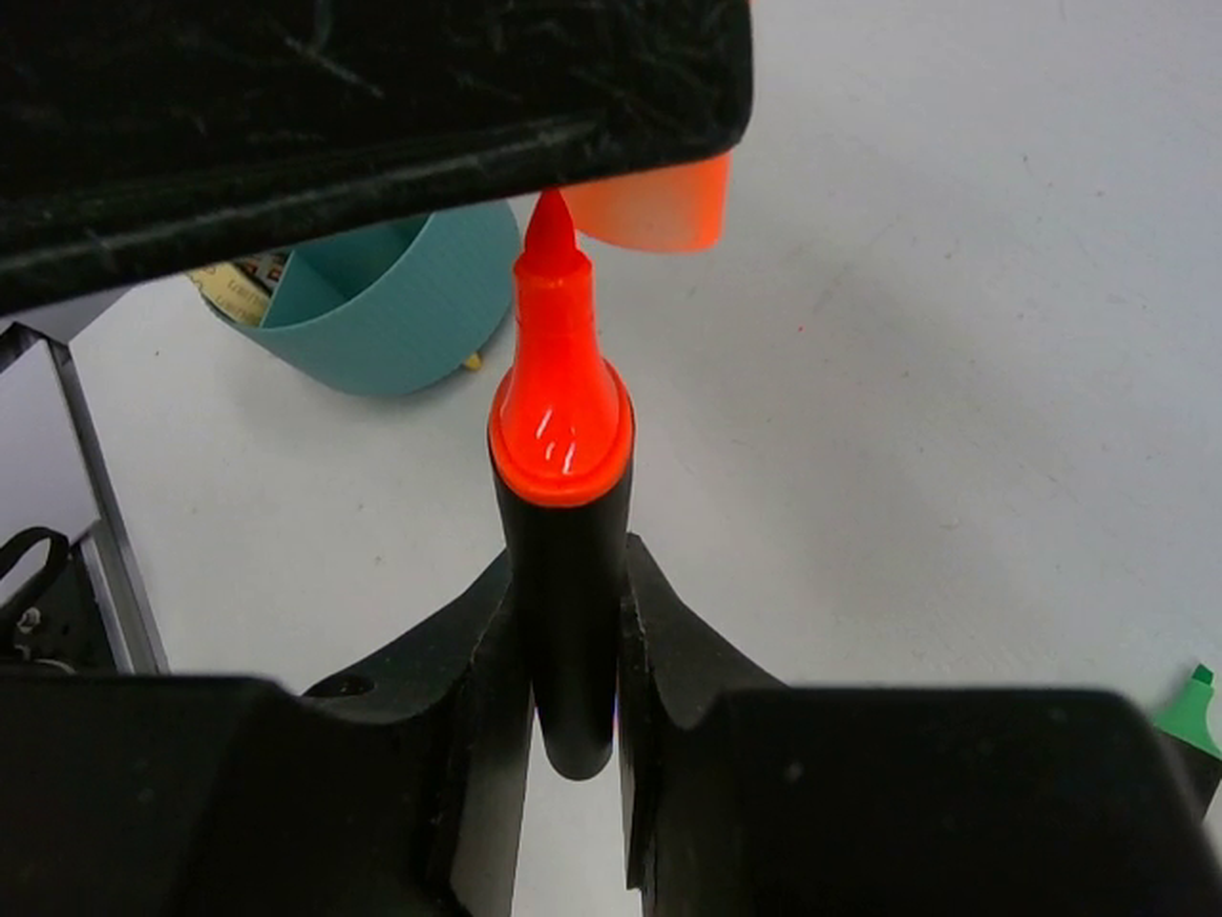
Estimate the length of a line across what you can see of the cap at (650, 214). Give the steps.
Actual size ≈ 1.5 cm
Endpoints: (580, 229), (725, 199)
Size in pixels = √((725 − 580)² + (229 − 199)²) = 148 px
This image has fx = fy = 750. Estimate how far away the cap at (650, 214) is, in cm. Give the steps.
Depth = focal length × actual size / size in pixels = 750 × 1.5 / 148 = 7.6 cm
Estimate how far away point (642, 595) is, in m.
0.110
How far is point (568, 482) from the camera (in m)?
0.086
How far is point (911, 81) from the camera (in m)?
0.382
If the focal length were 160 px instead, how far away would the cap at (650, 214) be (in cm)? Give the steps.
Depth = focal length × actual size / size in pixels = 160 × 1.5 / 148 = 1.6 cm
